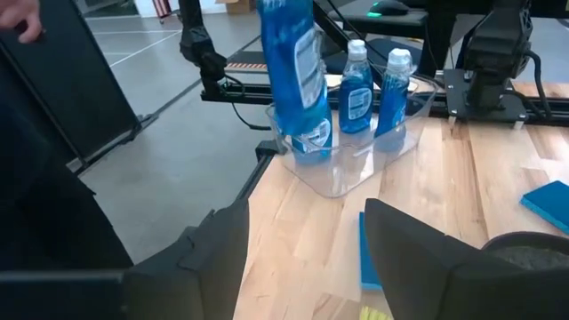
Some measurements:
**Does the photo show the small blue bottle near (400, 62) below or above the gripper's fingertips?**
In the photo, the small blue bottle near (400, 62) is above the gripper's fingertips.

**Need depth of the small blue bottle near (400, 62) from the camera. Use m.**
It's 0.427 m away.

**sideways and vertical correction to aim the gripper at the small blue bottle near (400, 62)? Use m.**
It needs 0.165 m to the right and 0.044 m up.

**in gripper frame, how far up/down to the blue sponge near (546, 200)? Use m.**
The gripper's vertical error to the blue sponge near (546, 200), expressed in its own frame, is 0.125 m down.

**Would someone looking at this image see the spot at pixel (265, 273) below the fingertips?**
Yes.

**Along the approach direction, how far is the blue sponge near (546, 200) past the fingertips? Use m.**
The blue sponge near (546, 200) is 0.241 m ahead.

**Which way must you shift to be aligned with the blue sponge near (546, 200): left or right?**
Right, I think.

